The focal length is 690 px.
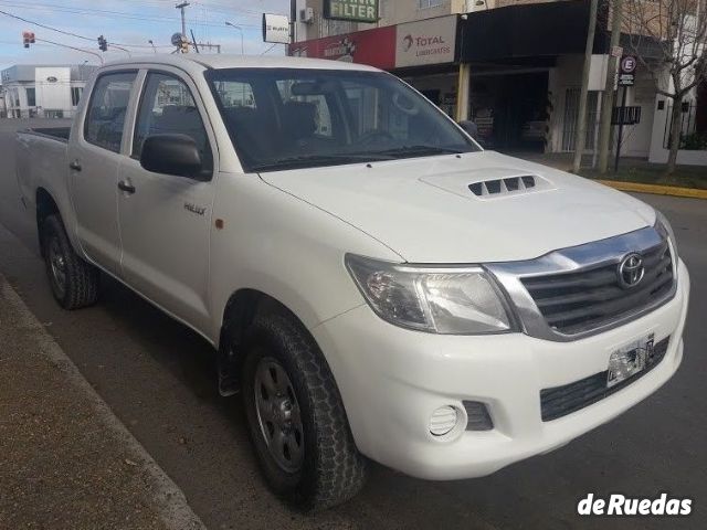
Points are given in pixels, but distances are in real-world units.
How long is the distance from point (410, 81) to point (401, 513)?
27.0 meters

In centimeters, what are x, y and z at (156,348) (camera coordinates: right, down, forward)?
(-135, 57, 470)

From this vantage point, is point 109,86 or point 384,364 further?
point 109,86

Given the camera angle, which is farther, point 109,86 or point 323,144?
point 109,86

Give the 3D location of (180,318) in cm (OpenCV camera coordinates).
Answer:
(-92, 29, 367)

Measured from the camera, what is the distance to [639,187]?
1416cm

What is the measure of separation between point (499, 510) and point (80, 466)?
1883 mm

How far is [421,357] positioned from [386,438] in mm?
326

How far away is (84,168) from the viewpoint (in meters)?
4.68

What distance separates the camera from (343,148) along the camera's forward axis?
3605 mm

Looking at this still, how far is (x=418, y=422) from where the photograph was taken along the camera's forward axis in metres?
2.24

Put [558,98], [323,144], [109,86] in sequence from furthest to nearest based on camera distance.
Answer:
[558,98]
[109,86]
[323,144]

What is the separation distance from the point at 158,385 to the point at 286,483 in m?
1.56

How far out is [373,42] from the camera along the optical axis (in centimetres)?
2491

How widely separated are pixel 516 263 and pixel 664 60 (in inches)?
586

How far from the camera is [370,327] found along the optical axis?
7.52ft

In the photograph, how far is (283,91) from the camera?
3.74 meters

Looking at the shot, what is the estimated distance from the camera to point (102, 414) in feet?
12.0

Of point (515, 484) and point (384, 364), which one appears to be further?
point (515, 484)

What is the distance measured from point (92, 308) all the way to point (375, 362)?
12.8 feet

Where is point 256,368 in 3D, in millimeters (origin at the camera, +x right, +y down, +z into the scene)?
(-414, 443, 2945)

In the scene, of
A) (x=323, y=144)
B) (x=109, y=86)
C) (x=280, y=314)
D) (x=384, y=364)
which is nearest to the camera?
(x=384, y=364)

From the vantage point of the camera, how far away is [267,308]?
2.86 m
